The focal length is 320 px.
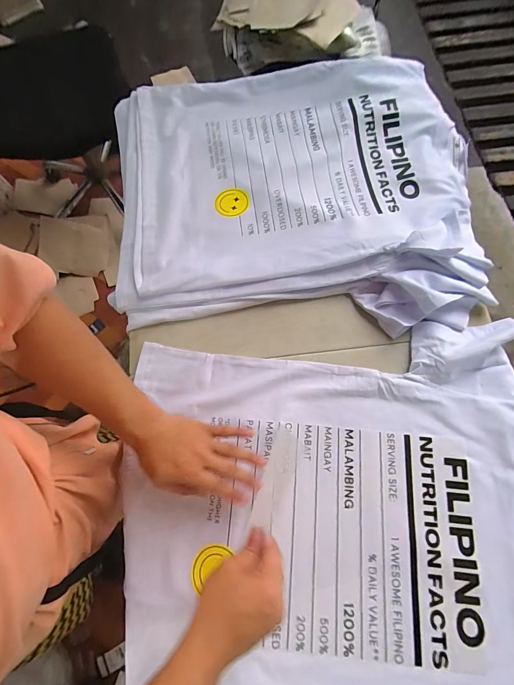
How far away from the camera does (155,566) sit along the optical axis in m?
0.428

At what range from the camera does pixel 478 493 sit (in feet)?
1.493

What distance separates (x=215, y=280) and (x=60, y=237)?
1.260m

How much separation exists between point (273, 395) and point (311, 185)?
0.398 metres

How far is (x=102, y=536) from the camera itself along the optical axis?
0.495 m

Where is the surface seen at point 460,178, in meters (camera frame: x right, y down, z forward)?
(0.393, -0.318, 0.619)

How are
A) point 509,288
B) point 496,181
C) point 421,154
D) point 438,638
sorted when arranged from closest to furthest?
point 438,638 < point 421,154 < point 509,288 < point 496,181

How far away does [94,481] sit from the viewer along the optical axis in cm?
44.5

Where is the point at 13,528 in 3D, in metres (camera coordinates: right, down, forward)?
(-0.203, 0.155, 0.266)

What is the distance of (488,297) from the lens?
52.0 centimetres

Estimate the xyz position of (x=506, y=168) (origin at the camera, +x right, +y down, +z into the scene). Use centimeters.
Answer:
(128.7, -89.5, 164.9)

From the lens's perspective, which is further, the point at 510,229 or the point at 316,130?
the point at 510,229

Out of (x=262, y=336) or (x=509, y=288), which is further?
(x=509, y=288)

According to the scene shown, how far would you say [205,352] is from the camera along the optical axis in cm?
52.4

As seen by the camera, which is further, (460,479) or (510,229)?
(510,229)

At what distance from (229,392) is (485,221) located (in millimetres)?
1739

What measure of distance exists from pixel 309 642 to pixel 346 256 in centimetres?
54.3

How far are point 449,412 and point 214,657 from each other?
422 millimetres

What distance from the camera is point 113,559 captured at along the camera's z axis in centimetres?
108.7

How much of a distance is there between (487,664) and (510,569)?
115 mm

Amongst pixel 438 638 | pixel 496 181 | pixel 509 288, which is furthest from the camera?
pixel 496 181

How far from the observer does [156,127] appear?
67.1 centimetres

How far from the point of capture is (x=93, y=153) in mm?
1388
